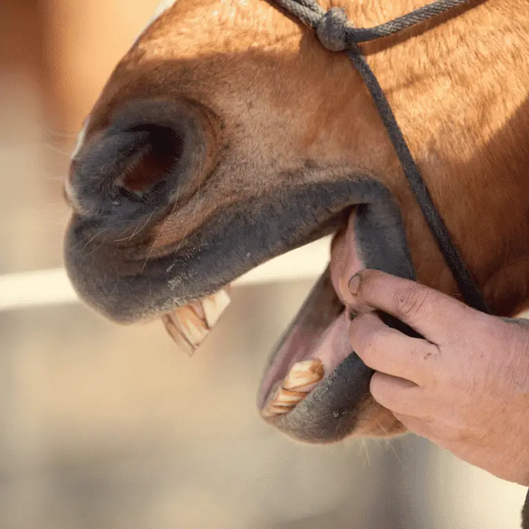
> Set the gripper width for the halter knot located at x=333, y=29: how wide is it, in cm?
roughly 1.8 cm
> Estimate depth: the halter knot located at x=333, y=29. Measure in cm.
Estimated at 66.4 cm.
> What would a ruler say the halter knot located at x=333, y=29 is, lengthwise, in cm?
My estimate is 2.6 cm.
